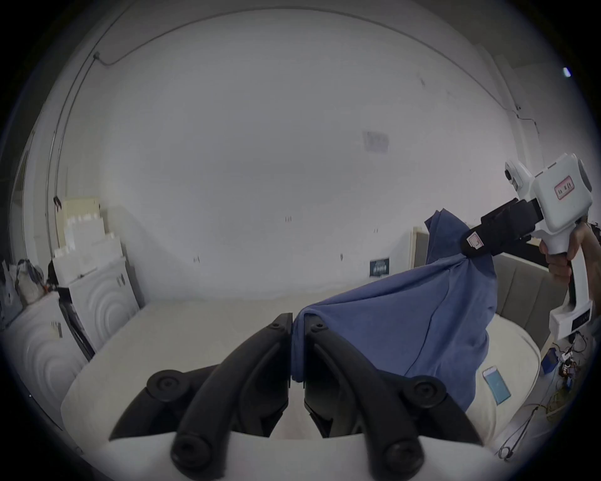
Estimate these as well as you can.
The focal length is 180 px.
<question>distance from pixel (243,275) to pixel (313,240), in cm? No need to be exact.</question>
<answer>around 51 centimeters</answer>
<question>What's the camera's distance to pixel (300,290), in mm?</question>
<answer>around 1136 millimeters</answer>
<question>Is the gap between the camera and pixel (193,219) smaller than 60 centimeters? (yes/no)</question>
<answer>no</answer>
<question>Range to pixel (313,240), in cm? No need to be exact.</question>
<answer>around 114 centimeters</answer>
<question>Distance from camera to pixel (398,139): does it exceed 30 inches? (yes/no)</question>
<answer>yes</answer>
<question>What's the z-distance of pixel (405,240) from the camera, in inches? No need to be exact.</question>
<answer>around 49 inches</answer>
